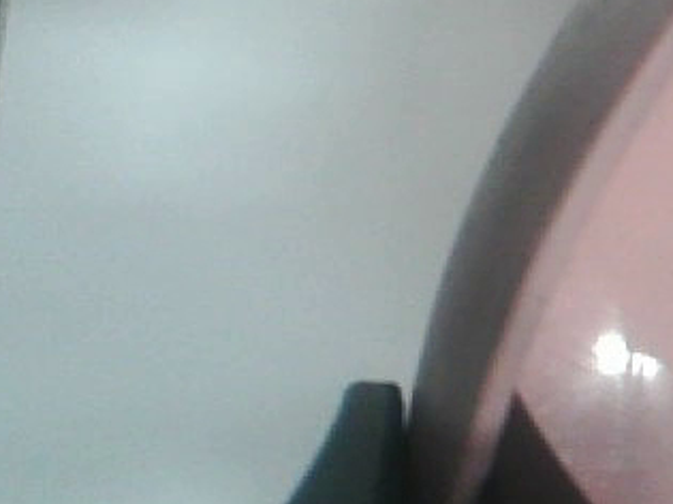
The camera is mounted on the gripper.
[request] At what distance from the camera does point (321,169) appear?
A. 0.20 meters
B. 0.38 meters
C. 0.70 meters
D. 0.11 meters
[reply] A.
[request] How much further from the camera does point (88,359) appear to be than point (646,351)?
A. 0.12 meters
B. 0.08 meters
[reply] B.
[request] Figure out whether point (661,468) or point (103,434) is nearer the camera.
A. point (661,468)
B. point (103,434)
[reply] A.
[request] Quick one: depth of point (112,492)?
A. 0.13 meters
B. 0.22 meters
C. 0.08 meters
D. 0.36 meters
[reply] B.
